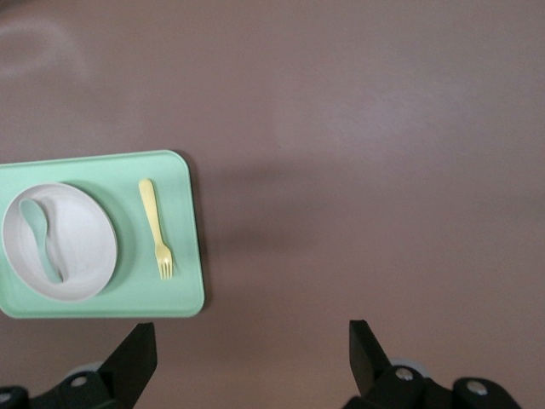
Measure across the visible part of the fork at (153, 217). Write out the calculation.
True span ~ 16.3 cm
Opposite edges: (144, 178), (169, 278)
Span in the image = sqrt((169 - 144)**2 + (278 - 178)**2) = 103 px
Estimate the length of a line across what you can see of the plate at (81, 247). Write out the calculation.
True span ~ 20.0 cm
Opposite edges: (59, 183), (59, 301)
Span in the image = 301 - 183 = 118 px
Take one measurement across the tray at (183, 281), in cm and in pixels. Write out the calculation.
True span ~ 27.3 cm
Opposite edges: (101, 155), (102, 316)
Span in the image = sqrt((102 - 101)**2 + (316 - 155)**2) = 161 px
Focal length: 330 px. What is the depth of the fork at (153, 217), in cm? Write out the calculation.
Depth = focal length * true span / span in the image = 330 * 16.3 / 103 = 52.2 cm
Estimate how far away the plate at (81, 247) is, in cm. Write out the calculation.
Depth = focal length * true span / span in the image = 330 * 20.0 / 118 = 55.9 cm
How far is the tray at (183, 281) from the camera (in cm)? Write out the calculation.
Depth = focal length * true span / span in the image = 330 * 27.3 / 161 = 56.0 cm
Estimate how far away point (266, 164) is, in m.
0.48
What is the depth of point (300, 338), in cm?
52.2
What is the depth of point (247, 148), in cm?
48.0
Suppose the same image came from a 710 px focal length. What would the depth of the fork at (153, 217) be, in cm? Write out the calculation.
Depth = focal length * true span / span in the image = 710 * 16.3 / 103 = 112.4 cm
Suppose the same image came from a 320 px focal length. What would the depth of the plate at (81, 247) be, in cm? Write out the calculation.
Depth = focal length * true span / span in the image = 320 * 20.0 / 118 = 54.2 cm
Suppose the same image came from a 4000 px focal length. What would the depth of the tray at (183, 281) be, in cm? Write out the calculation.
Depth = focal length * true span / span in the image = 4000 * 27.3 / 161 = 678.3 cm
